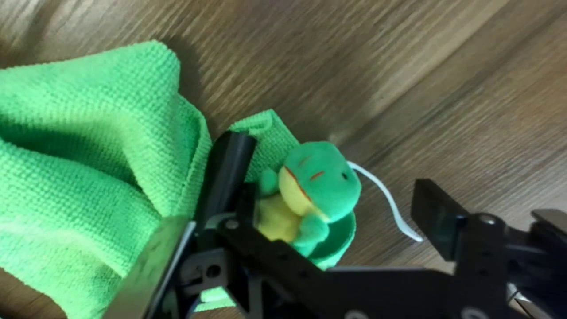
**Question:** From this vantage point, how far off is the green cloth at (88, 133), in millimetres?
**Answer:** ~141 millimetres

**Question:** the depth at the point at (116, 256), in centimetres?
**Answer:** ~14.4 centimetres

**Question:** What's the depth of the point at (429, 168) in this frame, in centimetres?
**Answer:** ~18.5 centimetres

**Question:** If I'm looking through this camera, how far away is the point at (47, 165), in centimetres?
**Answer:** ~13.1 centimetres

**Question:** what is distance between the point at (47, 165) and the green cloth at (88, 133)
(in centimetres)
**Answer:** ~2.0 centimetres

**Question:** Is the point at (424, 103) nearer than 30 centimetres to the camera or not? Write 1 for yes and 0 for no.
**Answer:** 1

